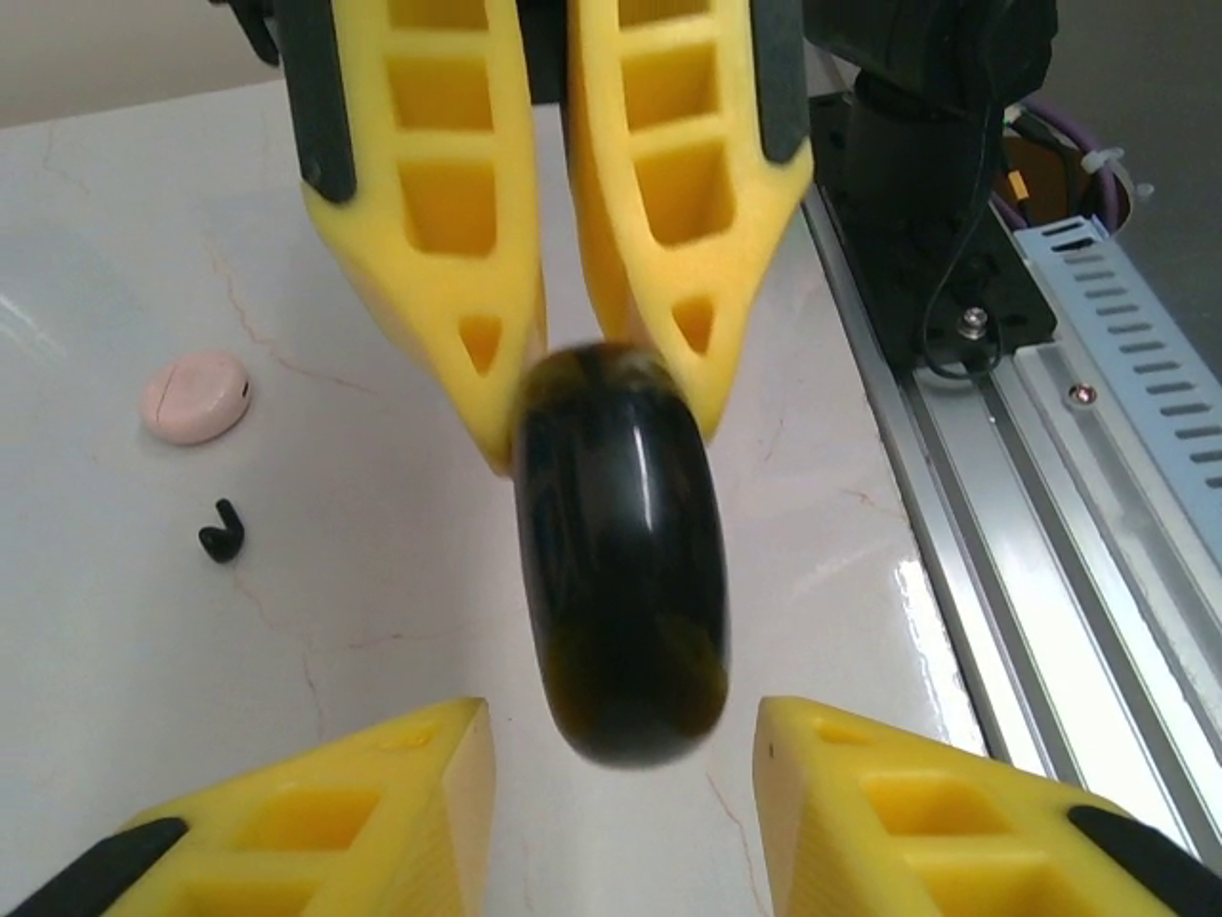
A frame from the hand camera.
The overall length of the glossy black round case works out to 5 centimetres.
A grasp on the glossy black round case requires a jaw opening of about 2 centimetres.
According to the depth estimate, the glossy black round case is 7 centimetres from the camera.
